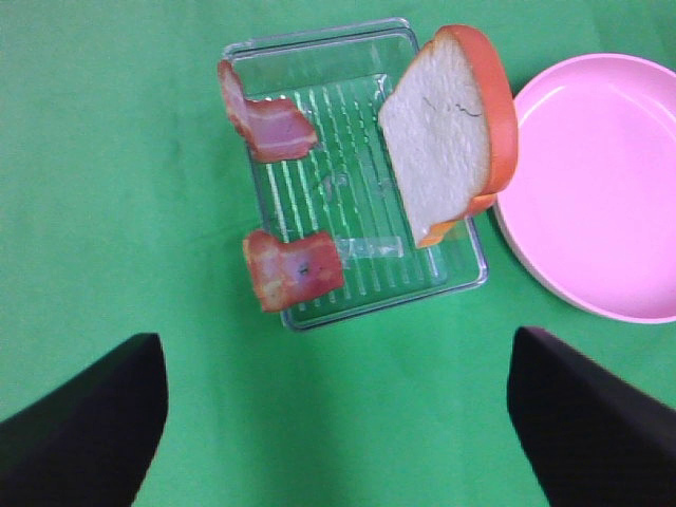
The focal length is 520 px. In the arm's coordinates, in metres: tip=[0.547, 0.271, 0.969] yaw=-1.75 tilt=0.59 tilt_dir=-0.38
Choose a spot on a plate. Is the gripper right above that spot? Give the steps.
Plate: at (585, 211)
Where the gripper would land: (281, 352)
Gap right in the picture ≈ 0.231 m
Gap up in the picture ≈ 0.109 m
Picture right, in the arm's axes = (cos(yaw), sin(yaw)) = (cos(-1.75), sin(-1.75)) = (-0.178, -0.984)
Picture up, in the arm's axes = (-sin(yaw), cos(yaw)) = (0.984, -0.178)
Move = gap right × picture right + gap up × picture up = 0.231 × (-0.178, -0.984) + 0.109 × (0.984, -0.178) = (0.066, -0.247) m
New position = tip + move = (0.547, 0.271) + (0.066, -0.247) = (0.613, 0.024) m
Length of the move = √(0.066² + (-0.247)²) = 0.256 m
Lined up (within 0.02 m)? 0.256 ≥ 0.02, so no
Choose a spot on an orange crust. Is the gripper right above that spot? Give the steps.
Orange crust: at (489, 73)
Where the gripper would land: (281, 352)
Gap right in the picture ≈ 0.093 m
Gap up in the picture ≈ 0.141 m
Picture right, in the arm's axes = (cos(yaw), sin(yaw)) = (cos(-1.75), sin(-1.75)) = (-0.178, -0.984)
Picture up, in the arm's axes = (-sin(yaw), cos(yaw)) = (0.984, -0.178)
Move = gap right × picture right + gap up × picture up = 0.093 × (-0.178, -0.984) + 0.141 × (0.984, -0.178) = (0.122, -0.117) m
New position = tip + move = (0.547, 0.271) + (0.122, -0.117) = (0.669, 0.154) m
Length of the move = √(0.122² + (-0.117)²) = 0.169 m
Lined up (within 0.02 m)? 0.169 ≥ 0.02, so no
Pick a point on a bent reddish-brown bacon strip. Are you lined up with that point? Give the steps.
Bent reddish-brown bacon strip: at (276, 129)
Where the gripper would land: (281, 352)
Gap right in the picture ≈ -0.008 m
Gap up in the picture ≈ 0.159 m
Picture right, in the arm's axes = (cos(yaw), sin(yaw)) = (cos(-1.75), sin(-1.75)) = (-0.178, -0.984)
Picture up, in the arm's axes = (-sin(yaw), cos(yaw)) = (0.984, -0.178)
Move = gap right × picture right + gap up × picture up = -0.008 × (-0.178, -0.984) + 0.159 × (0.984, -0.178) = (0.158, -0.020) m
New position = tip + move = (0.547, 0.271) + (0.158, -0.020) = (0.705, 0.251) m
Length of the move = √(0.158² + (-0.020)²) = 0.159 m
Lined up (within 0.02 m)? 0.159 ≥ 0.02, so no
